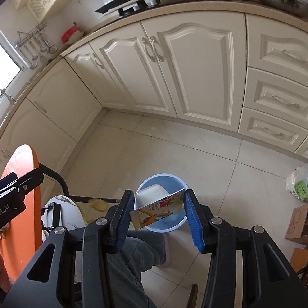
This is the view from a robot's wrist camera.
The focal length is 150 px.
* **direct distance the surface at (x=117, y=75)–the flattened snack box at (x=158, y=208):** 91 cm
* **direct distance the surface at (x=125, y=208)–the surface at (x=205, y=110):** 77 cm
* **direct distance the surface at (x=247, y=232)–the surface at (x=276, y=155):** 92 cm
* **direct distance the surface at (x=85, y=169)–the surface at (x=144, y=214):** 115 cm
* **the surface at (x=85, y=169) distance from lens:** 111 cm
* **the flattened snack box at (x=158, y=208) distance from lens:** 11 cm
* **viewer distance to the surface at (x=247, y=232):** 6 cm
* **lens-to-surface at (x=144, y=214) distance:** 10 cm
